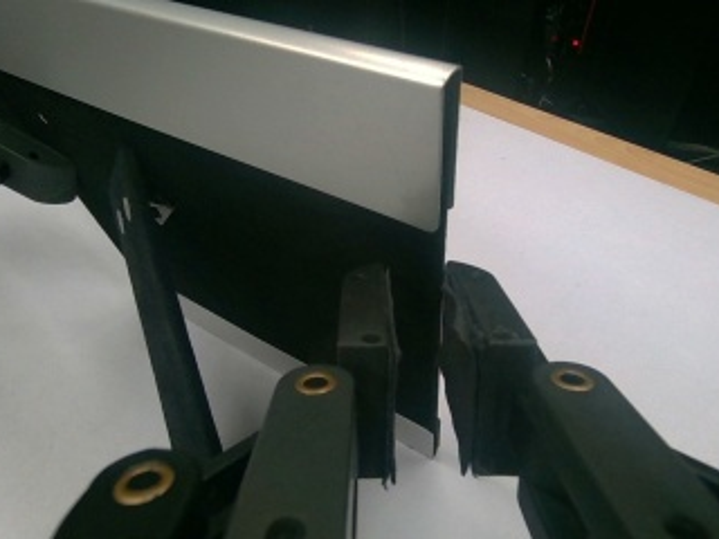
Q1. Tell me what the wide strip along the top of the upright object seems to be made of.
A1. It looks like smooth, silver-coloured metal, possibly brushed or satin-finished.

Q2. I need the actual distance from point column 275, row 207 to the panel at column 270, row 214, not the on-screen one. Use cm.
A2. 0.6

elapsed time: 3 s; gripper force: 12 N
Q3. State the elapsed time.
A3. 3 s

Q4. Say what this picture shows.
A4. A black robotic gripper is positioned around the edge of an upright black and silver panel on a white tabletop.

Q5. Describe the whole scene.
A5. A dark upright panel with a silver strip along its top stands on a white surface, with a thin dark bar slanting down on the left. Two black gripper fingers reach in from the bottom, one on each side of the panel's right edge. Behind the surface, which has a light brown border, the background is very dark with a small red light.

